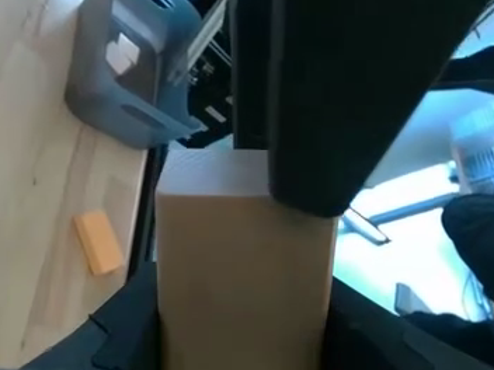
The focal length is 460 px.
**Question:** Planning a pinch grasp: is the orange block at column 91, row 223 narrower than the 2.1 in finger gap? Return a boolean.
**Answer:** True

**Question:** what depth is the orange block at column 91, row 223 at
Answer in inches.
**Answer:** It's roughly 18.0 in from the lens.

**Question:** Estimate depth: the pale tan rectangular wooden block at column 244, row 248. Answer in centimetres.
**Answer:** 7.7 cm.

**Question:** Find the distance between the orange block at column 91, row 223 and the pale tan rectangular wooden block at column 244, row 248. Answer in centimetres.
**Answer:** Roughly 39.6 cm in a straight line.

